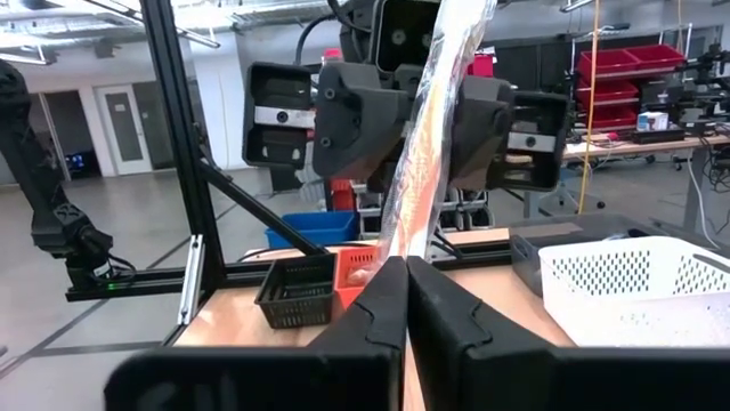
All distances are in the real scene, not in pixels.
Point (556, 325) and point (535, 166) are 349 mm apart.
Looking at point (556, 325) and point (429, 297), the camera sits closer to point (429, 297).
Relative to the camera, point (614, 296) sits at a depth of 516 mm.
Along the camera's viewing axis, point (103, 19) is 4398 mm out.
